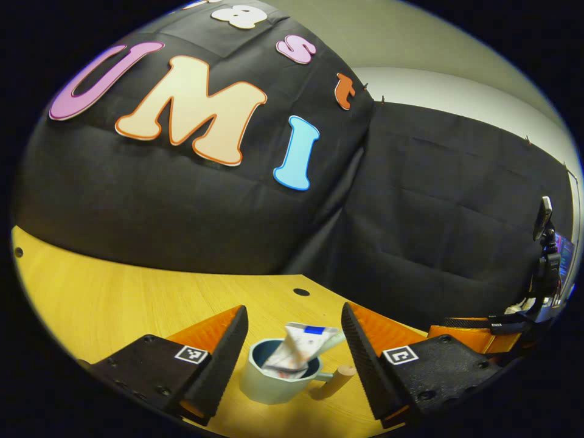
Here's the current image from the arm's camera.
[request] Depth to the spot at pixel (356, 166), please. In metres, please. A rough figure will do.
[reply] 0.88m, roughly.
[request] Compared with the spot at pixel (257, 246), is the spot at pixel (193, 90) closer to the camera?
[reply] yep
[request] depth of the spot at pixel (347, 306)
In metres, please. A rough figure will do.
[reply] It's roughly 0.13m from the lens.
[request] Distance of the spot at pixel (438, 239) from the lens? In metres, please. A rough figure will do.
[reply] The spot at pixel (438, 239) sits about 0.64m away.
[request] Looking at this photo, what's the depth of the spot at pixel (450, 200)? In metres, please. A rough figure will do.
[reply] Roughly 0.63m.
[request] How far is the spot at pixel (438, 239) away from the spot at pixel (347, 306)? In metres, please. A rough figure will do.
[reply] Around 0.76m.
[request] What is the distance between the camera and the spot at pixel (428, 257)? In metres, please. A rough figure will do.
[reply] Approximately 0.65m.
